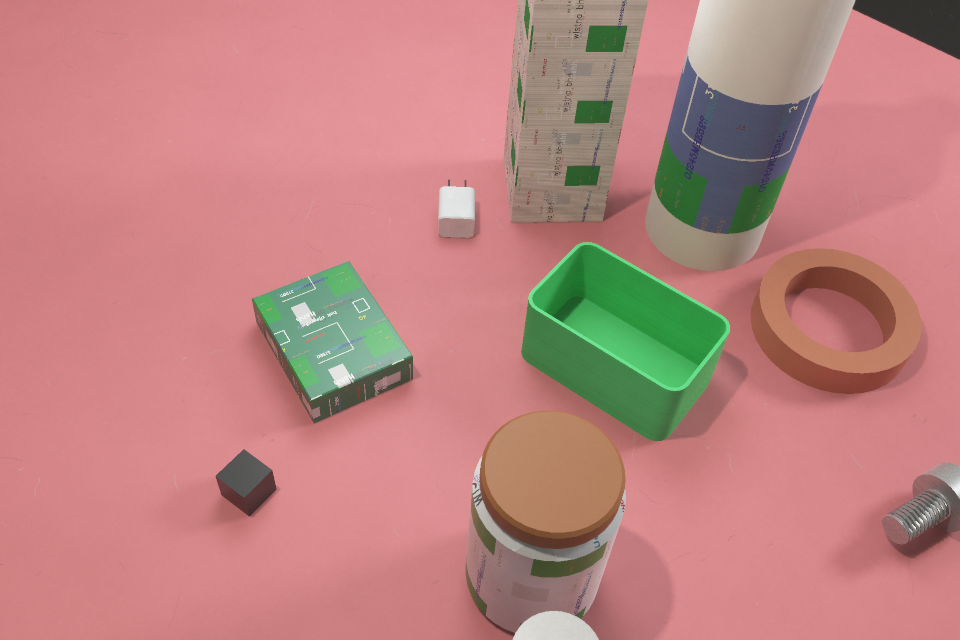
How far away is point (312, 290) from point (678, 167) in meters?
0.262

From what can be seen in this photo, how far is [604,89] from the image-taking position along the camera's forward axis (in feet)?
2.184

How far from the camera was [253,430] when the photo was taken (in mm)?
637

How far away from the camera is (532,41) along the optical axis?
63.2 centimetres

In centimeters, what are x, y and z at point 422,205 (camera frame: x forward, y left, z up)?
(76.7, 4.4, 8.7)

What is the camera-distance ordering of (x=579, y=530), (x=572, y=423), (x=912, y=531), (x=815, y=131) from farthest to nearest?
(x=815, y=131) → (x=912, y=531) → (x=572, y=423) → (x=579, y=530)

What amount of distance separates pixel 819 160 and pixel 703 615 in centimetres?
41.5

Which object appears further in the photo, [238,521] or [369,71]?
[369,71]

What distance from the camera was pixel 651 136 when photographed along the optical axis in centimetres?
82.9

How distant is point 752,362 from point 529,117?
0.741 ft

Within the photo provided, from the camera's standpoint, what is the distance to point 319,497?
0.610 m

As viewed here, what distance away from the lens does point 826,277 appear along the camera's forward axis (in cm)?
72.5

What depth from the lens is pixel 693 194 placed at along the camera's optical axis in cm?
69.1

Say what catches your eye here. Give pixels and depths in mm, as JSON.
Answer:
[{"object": "bolt", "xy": [927, 505], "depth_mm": 595}]

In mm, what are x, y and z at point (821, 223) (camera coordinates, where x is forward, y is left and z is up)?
(776, -263, 74)

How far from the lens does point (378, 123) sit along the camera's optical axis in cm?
82.3

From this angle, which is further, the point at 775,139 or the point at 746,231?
the point at 746,231

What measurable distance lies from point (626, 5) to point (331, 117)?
0.978 ft
